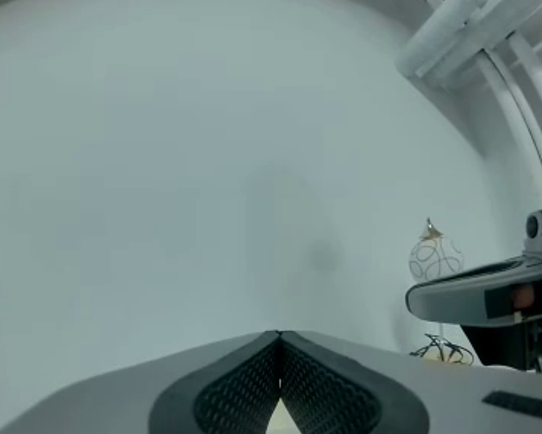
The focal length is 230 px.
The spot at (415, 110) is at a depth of 36 in.
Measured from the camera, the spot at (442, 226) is 30 in away.
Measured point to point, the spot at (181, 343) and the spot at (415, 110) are 50 in apart.
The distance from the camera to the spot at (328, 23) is 37 in.
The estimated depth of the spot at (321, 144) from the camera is 28 in.
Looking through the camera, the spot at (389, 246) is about 27 in away.
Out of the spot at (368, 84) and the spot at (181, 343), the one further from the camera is the spot at (368, 84).
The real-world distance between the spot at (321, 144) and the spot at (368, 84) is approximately 18 in.
